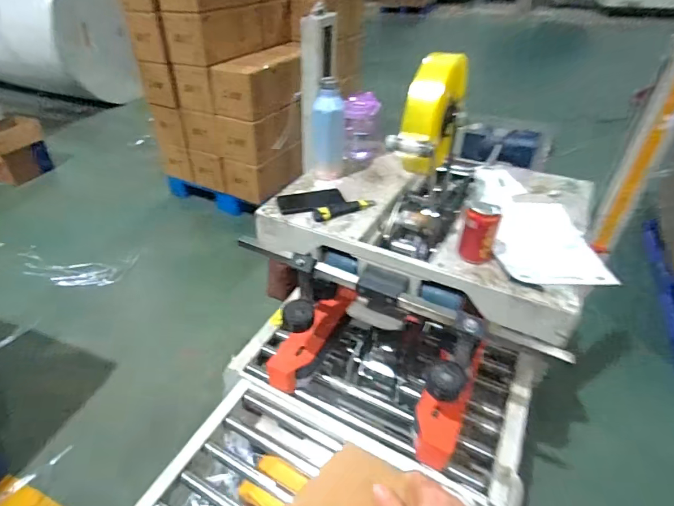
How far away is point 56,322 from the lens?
71.47 inches

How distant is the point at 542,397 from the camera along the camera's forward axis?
66.01 inches

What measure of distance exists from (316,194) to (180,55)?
164.8cm

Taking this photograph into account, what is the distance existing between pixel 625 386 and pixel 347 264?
5.027 ft

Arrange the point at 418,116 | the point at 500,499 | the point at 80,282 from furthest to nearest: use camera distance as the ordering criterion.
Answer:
the point at 80,282 → the point at 500,499 → the point at 418,116

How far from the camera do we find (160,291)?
224.7cm

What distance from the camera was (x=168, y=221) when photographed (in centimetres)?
253.2

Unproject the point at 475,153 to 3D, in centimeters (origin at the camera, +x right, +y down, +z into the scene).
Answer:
(41.4, -30.3, 130.2)

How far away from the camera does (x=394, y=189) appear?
3.527ft

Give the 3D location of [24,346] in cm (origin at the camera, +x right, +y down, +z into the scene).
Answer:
(-136.8, 40.7, 170.0)

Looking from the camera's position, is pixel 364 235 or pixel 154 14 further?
pixel 154 14

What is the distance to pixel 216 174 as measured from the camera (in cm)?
243.0

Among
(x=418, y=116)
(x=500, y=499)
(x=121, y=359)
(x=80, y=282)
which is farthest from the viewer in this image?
(x=80, y=282)

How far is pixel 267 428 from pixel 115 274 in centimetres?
156.0

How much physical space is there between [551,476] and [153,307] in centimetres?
191.4

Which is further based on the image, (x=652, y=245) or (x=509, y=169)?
(x=652, y=245)

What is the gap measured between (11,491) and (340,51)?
101.74 inches

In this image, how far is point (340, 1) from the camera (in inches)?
92.23

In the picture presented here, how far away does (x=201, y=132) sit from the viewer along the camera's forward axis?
2.419 m

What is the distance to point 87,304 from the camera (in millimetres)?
1960

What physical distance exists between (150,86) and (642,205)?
2.722 meters

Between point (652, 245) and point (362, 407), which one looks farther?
point (652, 245)

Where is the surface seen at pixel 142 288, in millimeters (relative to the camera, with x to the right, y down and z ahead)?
(-1072, 194, 2196)
